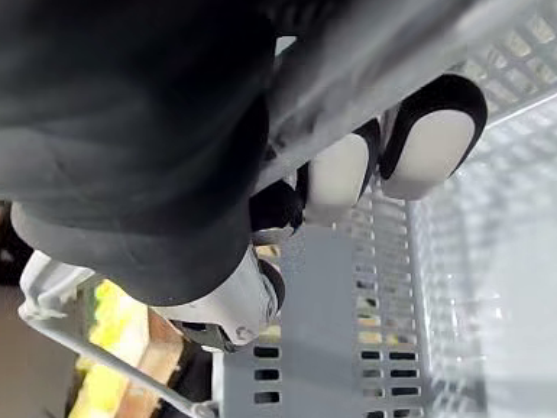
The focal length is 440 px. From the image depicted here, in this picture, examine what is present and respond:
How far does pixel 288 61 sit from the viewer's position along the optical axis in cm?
6.8

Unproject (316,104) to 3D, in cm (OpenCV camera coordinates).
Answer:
(0.5, -1.5, 6.9)

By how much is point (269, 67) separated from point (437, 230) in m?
0.318

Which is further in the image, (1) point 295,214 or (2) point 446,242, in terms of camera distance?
(2) point 446,242

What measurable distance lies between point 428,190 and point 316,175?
0.112 feet

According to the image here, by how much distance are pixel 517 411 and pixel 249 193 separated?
29.1 cm

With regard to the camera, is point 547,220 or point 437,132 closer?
point 437,132

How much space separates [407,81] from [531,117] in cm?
29.9

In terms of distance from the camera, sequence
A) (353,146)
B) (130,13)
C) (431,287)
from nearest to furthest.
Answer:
(130,13)
(353,146)
(431,287)

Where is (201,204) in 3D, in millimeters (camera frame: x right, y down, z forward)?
(-12, -1, 69)

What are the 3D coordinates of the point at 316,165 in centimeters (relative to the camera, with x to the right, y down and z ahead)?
(0.9, -1.0, 10.6)

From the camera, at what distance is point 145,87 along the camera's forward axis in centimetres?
5.2

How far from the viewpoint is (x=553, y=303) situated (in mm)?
286

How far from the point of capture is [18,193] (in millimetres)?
61

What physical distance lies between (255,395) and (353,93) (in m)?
0.217

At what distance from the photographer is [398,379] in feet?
1.034

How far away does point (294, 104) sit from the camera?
71mm

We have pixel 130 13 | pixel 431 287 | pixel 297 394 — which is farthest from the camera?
pixel 431 287

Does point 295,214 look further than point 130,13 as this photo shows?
Yes

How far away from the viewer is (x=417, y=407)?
1.035 feet

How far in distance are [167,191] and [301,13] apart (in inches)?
1.19

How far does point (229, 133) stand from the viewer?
0.214 feet

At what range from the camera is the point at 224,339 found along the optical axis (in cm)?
12.0
